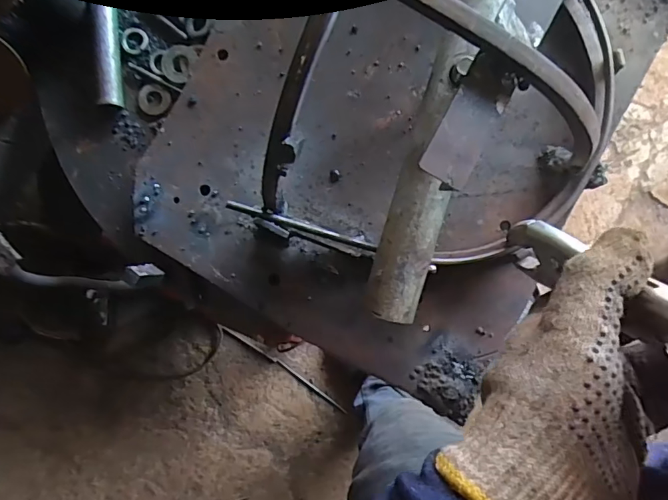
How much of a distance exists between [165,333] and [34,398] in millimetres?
344

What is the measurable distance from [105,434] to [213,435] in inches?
10.22

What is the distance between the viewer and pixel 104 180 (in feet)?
1.16

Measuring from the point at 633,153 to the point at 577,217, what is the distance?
0.709 feet

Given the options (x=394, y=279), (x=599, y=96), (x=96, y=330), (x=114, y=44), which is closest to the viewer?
(x=394, y=279)

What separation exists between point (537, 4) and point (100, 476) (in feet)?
4.39

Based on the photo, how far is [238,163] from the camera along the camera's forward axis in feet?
1.09

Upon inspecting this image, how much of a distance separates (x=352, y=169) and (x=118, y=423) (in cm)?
107.5

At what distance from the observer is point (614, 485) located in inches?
7.72

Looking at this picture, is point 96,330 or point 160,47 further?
point 96,330

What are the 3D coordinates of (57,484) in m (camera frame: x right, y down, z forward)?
(-0.660, 0.560, 1.128)

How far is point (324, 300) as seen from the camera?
32.4 centimetres

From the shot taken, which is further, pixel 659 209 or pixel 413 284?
pixel 659 209

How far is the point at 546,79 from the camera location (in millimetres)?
223

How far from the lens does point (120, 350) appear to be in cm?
114.1

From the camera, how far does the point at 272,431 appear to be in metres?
1.15

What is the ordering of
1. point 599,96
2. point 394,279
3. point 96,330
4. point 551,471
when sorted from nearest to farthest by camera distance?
point 551,471, point 394,279, point 599,96, point 96,330

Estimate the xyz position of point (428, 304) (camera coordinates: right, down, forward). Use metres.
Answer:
(0.064, 0.037, 0.321)

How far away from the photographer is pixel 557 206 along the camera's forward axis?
1.020ft

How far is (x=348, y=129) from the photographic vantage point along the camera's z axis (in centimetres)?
32.8

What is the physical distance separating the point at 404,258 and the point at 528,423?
10.9 cm

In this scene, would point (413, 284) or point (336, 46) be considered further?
point (336, 46)

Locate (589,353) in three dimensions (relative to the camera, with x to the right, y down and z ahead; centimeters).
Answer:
(10.3, 4.2, 19.1)
